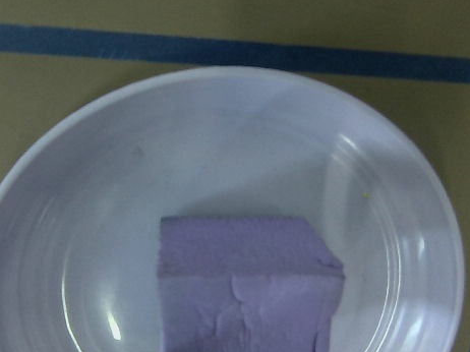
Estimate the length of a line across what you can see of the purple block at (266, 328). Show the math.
Real size ≈ 5.2 cm
Edges: (163, 329), (329, 328)
Apparent size = √((329 - 163)² + (329 - 328)²) = 166 px
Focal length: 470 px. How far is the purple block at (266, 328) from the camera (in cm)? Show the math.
Depth = focal length · real size / apparent size = 470 · 5.2 / 166 = 14.7 cm
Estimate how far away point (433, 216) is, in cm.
18.9
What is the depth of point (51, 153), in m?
0.164
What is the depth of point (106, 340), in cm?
21.0
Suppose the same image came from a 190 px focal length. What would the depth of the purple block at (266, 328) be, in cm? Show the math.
Depth = focal length · real size / apparent size = 190 · 5.2 / 166 = 6.0 cm
